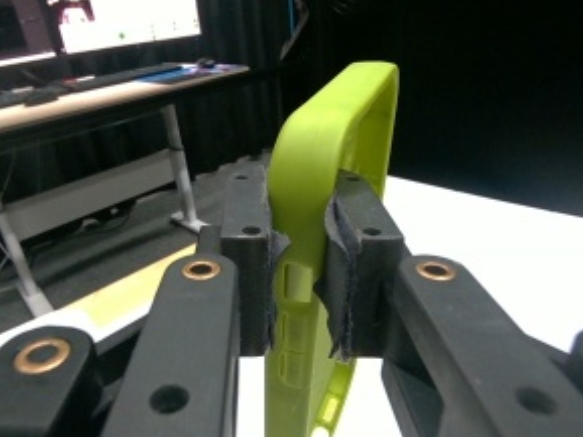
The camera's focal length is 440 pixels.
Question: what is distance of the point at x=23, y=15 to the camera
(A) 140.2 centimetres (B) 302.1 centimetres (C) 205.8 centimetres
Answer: A

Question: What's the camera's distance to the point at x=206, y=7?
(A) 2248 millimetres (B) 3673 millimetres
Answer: A

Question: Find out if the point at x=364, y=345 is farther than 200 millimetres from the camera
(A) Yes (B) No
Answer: B

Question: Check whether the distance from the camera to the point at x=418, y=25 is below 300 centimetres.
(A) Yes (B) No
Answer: A

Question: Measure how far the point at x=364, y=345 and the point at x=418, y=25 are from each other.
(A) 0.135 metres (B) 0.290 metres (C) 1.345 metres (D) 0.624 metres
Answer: C

